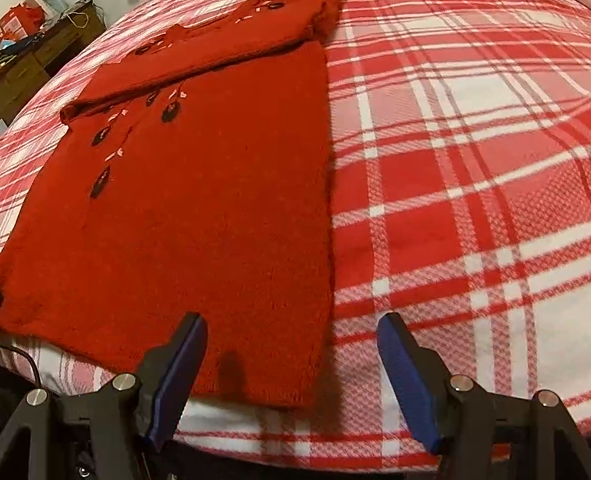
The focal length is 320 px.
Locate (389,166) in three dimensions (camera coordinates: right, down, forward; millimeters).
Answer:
(52, -40, 165)

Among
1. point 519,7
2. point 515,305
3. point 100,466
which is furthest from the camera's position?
point 519,7

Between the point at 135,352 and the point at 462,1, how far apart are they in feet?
1.71

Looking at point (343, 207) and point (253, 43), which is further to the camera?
point (253, 43)

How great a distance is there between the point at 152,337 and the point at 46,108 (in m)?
0.67

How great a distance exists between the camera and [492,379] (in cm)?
9.6

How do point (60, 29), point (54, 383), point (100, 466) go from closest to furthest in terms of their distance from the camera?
point (100, 466) < point (54, 383) < point (60, 29)

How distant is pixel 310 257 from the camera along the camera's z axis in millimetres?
147

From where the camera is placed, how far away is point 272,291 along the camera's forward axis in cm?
14.3

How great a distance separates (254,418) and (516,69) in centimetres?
29.5

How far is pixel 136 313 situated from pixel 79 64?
34.29 inches

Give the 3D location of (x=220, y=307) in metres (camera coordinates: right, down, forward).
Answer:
(-0.035, 0.032, 0.145)

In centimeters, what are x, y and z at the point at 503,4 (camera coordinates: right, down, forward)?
(28.5, -31.6, 27.0)

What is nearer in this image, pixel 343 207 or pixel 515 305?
pixel 515 305

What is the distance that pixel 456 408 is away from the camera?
0.06m

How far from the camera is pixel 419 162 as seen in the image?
0.16 m

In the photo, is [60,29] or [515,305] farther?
[60,29]

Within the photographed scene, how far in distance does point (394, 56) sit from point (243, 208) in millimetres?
193

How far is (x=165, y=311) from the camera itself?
6.00 inches

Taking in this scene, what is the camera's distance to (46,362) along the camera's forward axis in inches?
6.46

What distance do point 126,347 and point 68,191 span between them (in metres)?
0.18

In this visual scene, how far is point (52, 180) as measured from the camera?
0.27 meters

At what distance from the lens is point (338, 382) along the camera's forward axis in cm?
11.7
